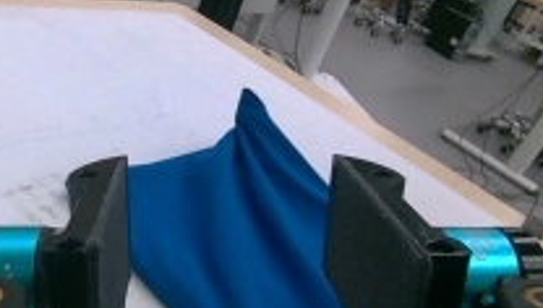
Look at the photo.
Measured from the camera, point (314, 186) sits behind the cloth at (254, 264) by 90 mm.
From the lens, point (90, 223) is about 82 mm away.
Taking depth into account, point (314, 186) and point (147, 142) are 119 mm apart.
